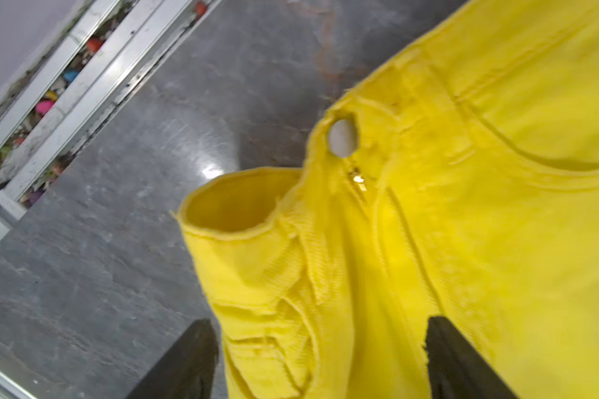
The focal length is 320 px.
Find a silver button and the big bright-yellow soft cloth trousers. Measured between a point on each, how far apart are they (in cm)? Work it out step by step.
Silver button: pixel (342, 132), depth ≈ 14.7 cm
Big bright-yellow soft cloth trousers: pixel (542, 203), depth ≈ 15.2 cm
Gap in the image plane ≈ 10.0 cm
Depth gap = 15.2 - 14.7 = 0.5 cm
Straight-line distance = √(gap in the image plane² + depth gap²) = √(10.0² + 0.5²) = 10.0 cm
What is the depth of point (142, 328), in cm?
20.8
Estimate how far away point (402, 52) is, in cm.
14.6
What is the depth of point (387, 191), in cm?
16.0
